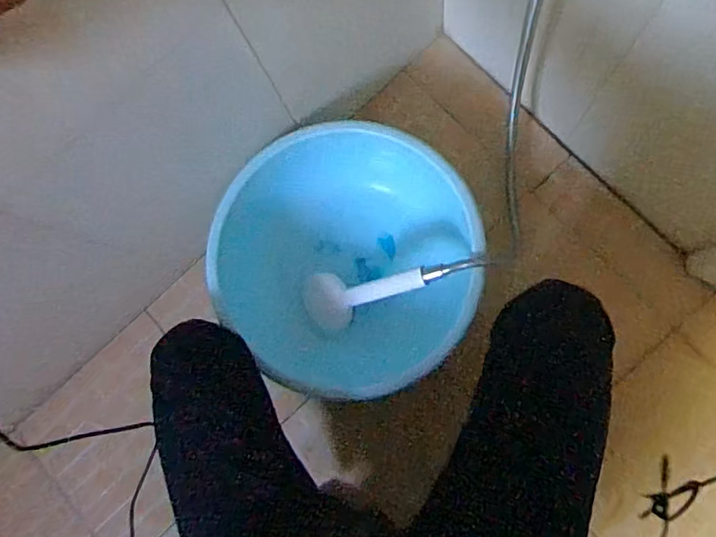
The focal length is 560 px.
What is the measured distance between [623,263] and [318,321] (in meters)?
0.499

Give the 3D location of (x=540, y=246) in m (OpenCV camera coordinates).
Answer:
(0.300, -0.037, 0.922)

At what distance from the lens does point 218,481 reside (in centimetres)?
68.5

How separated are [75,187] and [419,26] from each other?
576 millimetres

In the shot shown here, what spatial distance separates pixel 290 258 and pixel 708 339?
0.664 metres

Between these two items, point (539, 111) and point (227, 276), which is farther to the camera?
point (539, 111)

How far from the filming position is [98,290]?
2.766 feet

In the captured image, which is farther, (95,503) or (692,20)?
(95,503)

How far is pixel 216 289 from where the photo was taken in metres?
0.816

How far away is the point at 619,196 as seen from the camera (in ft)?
3.036

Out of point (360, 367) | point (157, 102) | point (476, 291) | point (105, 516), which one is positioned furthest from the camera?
point (105, 516)

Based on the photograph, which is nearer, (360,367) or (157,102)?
(157,102)

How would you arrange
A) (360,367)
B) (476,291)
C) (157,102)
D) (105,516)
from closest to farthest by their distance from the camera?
1. (157,102)
2. (476,291)
3. (360,367)
4. (105,516)

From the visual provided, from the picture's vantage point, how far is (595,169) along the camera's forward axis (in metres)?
0.930

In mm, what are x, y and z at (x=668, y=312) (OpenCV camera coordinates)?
(487, 70, 881)

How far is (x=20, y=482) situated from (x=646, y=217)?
1.083 m

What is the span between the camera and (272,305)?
88.9cm

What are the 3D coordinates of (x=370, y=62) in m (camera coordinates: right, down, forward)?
(0.020, -0.324, 0.883)

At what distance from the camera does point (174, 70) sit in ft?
2.003

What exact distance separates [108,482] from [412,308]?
1.933 feet

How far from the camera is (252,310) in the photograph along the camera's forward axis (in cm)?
86.8

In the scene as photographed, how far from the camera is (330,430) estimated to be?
2.937 ft

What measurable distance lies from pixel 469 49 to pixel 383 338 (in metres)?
0.500
